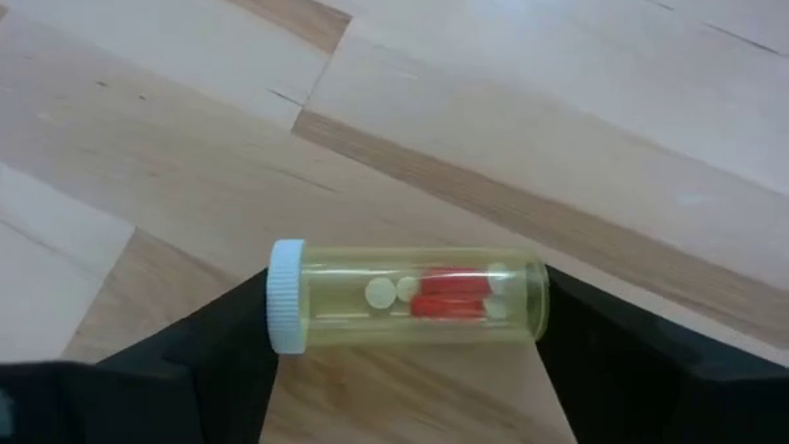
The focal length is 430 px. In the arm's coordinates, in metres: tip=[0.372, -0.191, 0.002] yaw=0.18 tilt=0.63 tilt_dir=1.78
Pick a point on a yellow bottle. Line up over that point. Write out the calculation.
Yellow bottle: pixel (408, 294)
Spot straight below the gripper: (411, 286)
Gap right in the picture: about -0.002 m
Gap up in the picture: about -0.004 m
Picture right, in the arm's axes = (cos(yaw), sin(yaw)) = (cos(0.18), sin(0.18)) = (0.984, 0.179)
Picture up, in the arm's axes = (-sin(yaw), cos(yaw)) = (-0.179, 0.984)
Move = gap right * picture right + gap up * picture up = -0.002 * (0.984, 0.179) + (-0.004) * (-0.179, 0.984) = (-0.001, -0.004) m
Target = tip + move = (0.372, -0.191) + (-0.001, -0.004) = (0.371, -0.195) m
Length of the move = sqrt((-0.001)^2 + (-0.004)^2) = 0.004 m
Lined up to begin with (within 0.02 m)? 0.004 < 0.02, so yes
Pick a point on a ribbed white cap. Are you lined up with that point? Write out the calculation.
Ribbed white cap: pixel (288, 294)
Spot straight below the gripper: (411, 286)
Gap right in the picture: about -0.027 m
Gap up in the picture: about -0.004 m
Picture right, in the arm's axes = (cos(yaw), sin(yaw)) = (cos(0.18), sin(0.18)) = (0.984, 0.179)
Picture up, in the arm's axes = (-sin(yaw), cos(yaw)) = (-0.179, 0.984)
Move = gap right * picture right + gap up * picture up = -0.027 * (0.984, 0.179) + (-0.004) * (-0.179, 0.984) = (-0.026, -0.009) m
Target = tip + move = (0.372, -0.191) + (-0.026, -0.009) = (0.346, -0.200) m
Length of the move = sqrt((-0.026)^2 + (-0.009)^2) = 0.028 m
Lined up (within 0.02 m)? 0.028 >= 0.02, so no
